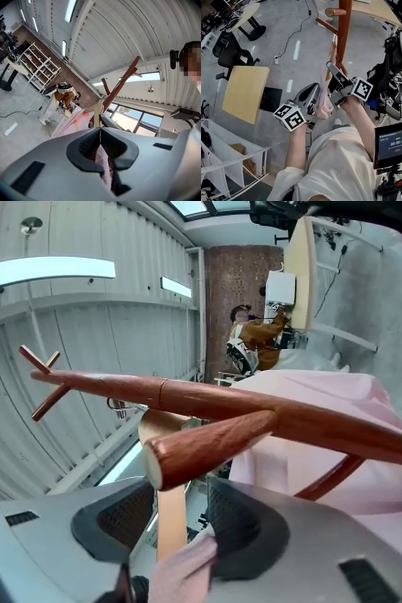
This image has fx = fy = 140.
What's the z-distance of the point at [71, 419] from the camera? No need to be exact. 123 centimeters from the camera.
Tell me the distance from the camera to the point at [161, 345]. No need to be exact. 278 centimeters from the camera.
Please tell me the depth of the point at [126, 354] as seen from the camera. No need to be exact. 193 centimeters.
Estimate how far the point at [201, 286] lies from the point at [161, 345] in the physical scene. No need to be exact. They're about 229 centimeters apart.
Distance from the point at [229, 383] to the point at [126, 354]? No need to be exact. I get 306 centimeters.
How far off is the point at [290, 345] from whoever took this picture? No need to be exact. I'd say 260 centimeters.
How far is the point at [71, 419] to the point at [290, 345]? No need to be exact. Roughly 393 centimeters in a straight line.
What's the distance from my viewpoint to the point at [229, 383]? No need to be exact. Around 423 centimeters.
